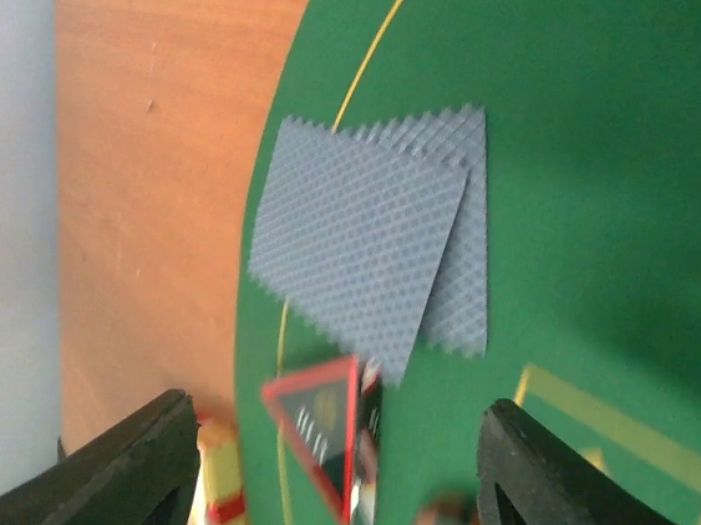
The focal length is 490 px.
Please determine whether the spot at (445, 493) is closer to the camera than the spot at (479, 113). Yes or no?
no

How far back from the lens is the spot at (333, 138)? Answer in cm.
15.8 centimeters

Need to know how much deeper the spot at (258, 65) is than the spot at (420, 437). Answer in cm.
4.1 centimeters

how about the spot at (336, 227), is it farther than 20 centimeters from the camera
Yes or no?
no

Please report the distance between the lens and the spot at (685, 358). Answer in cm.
9.6 centimeters

